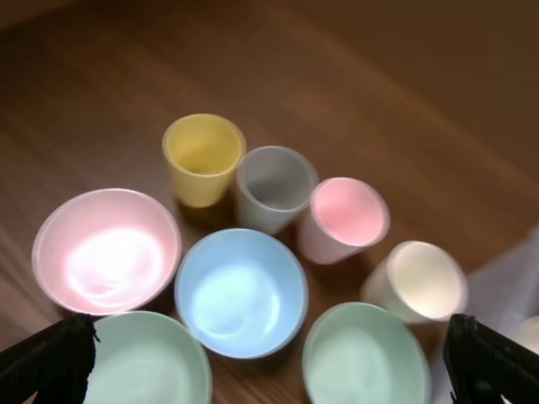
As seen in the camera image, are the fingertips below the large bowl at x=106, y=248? Yes.
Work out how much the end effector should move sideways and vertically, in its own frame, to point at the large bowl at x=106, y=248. The in-plane displacement from the gripper axis to the large bowl at x=106, y=248 amounts to 0.167 m left and 0.130 m down.
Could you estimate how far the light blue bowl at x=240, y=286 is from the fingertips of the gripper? The distance separating the light blue bowl at x=240, y=286 from the fingertips is 0.291 m.
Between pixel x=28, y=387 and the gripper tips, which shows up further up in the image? The gripper tips are further up in the image.
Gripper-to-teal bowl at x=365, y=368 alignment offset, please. To line the gripper up with the teal bowl at x=365, y=368, it should move 0.094 m right and 0.241 m down.
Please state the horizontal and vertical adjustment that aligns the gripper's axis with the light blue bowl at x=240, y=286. Aligning the claw with the light blue bowl at x=240, y=286 in gripper coordinates takes 0.033 m left and 0.173 m down.
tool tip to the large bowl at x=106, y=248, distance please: Straight-line range from the fingertips to the large bowl at x=106, y=248: 0.317 m.
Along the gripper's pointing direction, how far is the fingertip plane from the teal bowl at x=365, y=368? The gripper's remaining advance to be level with the teal bowl at x=365, y=368 is 0.186 m.
